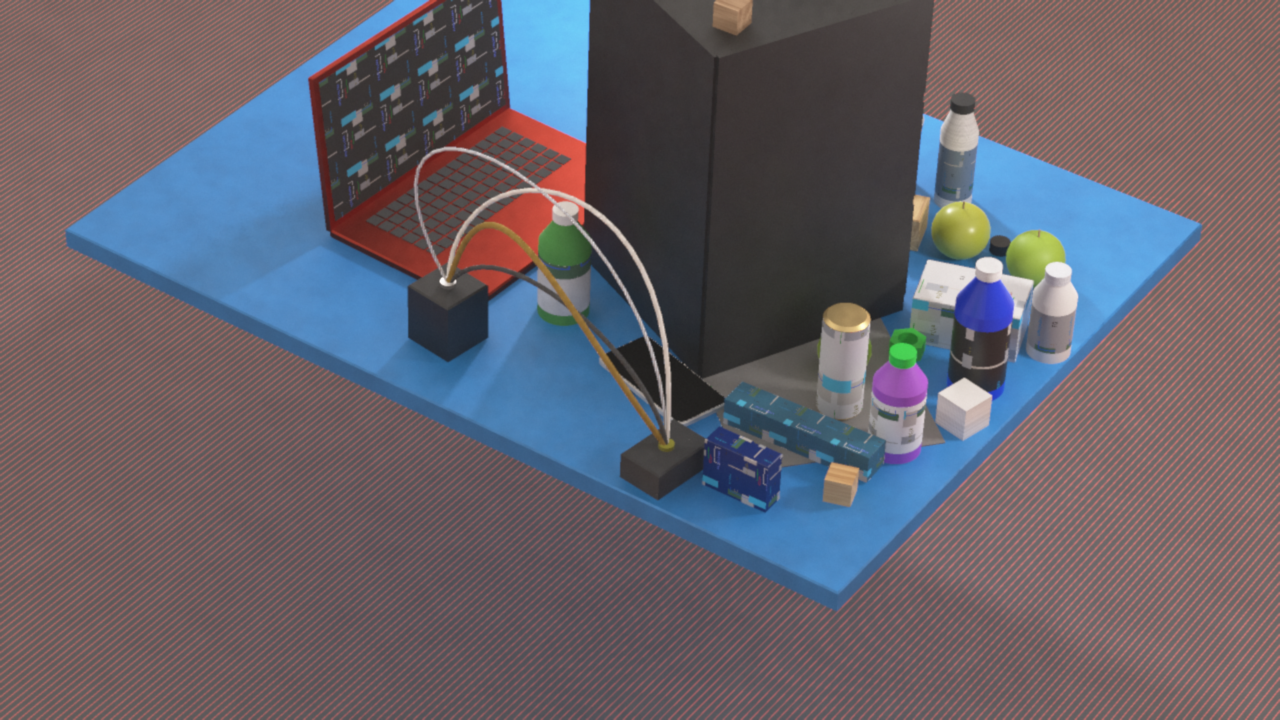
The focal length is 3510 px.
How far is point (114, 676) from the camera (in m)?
4.57
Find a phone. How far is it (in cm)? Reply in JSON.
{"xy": [684, 382], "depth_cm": 403.8}
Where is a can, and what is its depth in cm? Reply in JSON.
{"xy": [843, 361], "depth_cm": 394.8}
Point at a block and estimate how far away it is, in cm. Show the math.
Location: (963, 409)
Edges: (939, 393), (987, 424)
Apparent size = sqrt((987 - 939)**2 + (424 - 393)**2) = 57 px
Actual size ~ 6.7 cm
Depth = focal length * actual size / apparent size = 3510 * 6.7 / 57 = 412.6 cm
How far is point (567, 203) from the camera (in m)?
4.07
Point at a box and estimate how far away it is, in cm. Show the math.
Location: (742, 469)
Edges: (704, 452), (779, 486)
Apparent size = sqrt((779 - 704)**2 + (486 - 452)**2) = 82 px
Actual size ~ 9.2 cm
Depth = focal length * actual size / apparent size = 3510 * 9.2 / 82 = 393.8 cm
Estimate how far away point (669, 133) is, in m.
3.94
